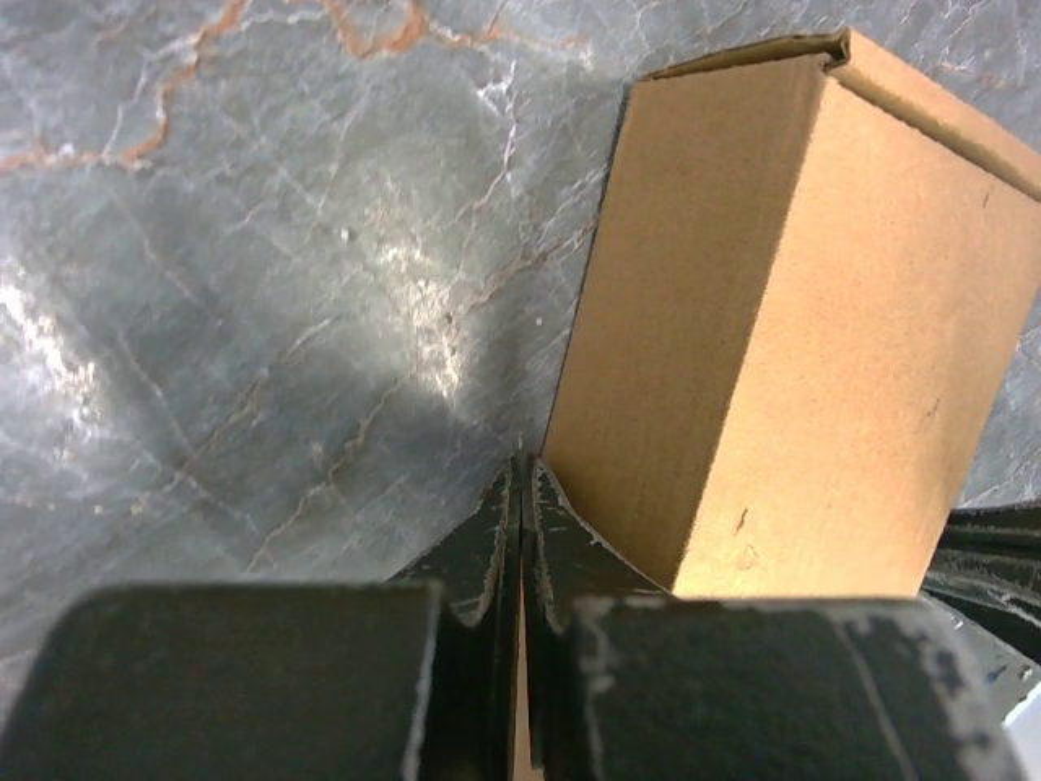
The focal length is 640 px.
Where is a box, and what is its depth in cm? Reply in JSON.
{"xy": [815, 272], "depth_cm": 10.0}
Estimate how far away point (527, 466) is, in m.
0.140
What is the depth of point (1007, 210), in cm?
12.4
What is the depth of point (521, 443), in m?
0.151
